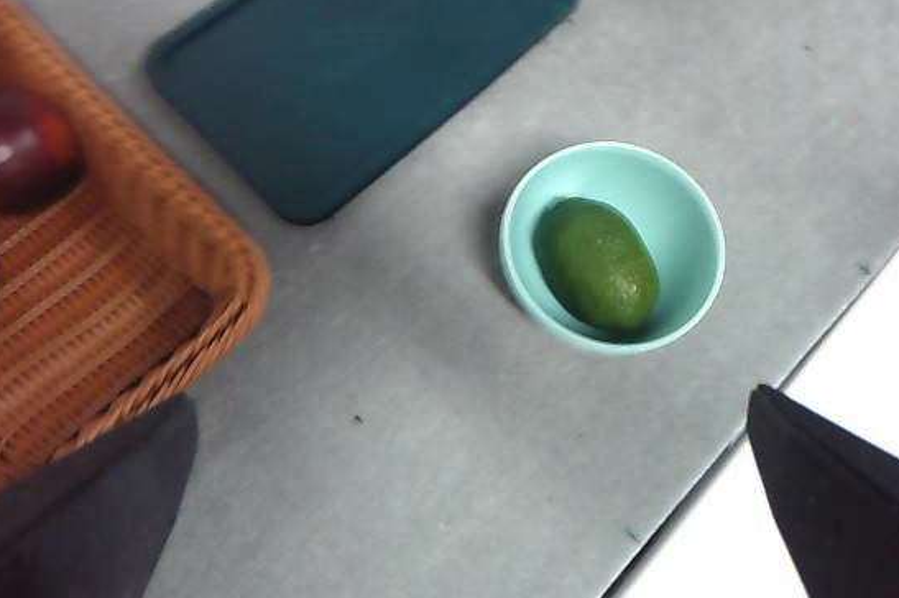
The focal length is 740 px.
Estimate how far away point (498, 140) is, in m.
0.484
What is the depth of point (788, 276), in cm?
46.1
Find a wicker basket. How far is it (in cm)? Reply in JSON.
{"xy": [129, 286], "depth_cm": 42.2}
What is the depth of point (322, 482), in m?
0.399
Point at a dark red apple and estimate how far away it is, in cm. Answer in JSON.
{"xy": [9, 143], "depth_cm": 38.8}
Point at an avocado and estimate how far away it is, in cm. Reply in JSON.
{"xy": [592, 258], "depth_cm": 40.3}
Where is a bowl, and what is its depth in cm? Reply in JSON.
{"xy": [648, 188], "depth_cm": 43.8}
